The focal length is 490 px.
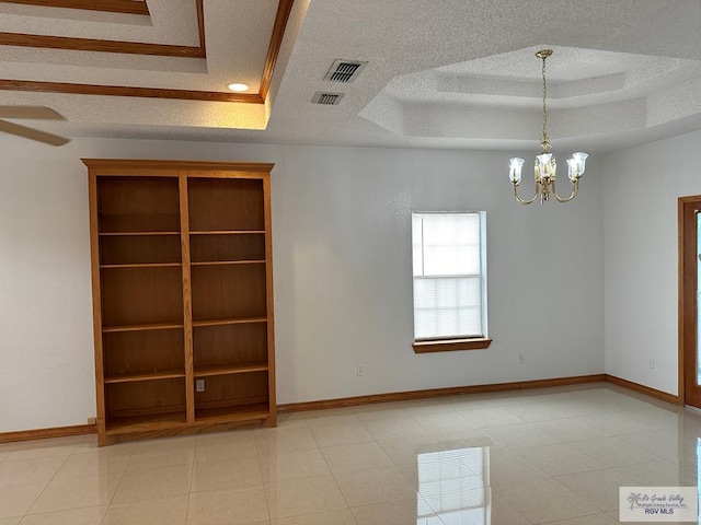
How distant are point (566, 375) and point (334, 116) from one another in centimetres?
402

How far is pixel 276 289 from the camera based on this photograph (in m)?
4.76

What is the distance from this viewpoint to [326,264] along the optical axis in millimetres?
4887

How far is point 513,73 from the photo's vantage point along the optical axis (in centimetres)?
405

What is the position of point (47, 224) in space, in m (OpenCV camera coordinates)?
(-2.63, -0.33, 4.22)

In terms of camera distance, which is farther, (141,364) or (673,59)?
(141,364)

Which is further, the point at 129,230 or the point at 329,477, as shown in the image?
the point at 129,230

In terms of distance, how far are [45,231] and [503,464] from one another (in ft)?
13.8

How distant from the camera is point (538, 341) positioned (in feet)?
18.0

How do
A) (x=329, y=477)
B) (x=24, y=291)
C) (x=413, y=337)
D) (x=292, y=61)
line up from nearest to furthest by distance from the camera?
1. (x=292, y=61)
2. (x=329, y=477)
3. (x=24, y=291)
4. (x=413, y=337)

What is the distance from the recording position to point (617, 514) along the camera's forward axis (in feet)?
9.39

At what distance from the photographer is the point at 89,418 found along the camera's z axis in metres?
4.36

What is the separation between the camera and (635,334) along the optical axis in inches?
209

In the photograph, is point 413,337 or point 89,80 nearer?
point 89,80

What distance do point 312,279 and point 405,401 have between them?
162 centimetres

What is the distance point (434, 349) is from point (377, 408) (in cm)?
87

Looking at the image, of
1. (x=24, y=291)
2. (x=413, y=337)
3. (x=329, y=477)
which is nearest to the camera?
(x=329, y=477)

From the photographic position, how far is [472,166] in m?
5.25

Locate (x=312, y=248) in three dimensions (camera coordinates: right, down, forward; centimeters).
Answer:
(-38, -14, 484)

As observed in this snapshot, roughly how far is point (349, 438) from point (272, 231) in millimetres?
1985

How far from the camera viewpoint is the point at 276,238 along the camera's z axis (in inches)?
187

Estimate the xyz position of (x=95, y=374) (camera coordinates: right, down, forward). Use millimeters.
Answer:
(-2118, 934, 4047)

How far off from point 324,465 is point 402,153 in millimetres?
3092
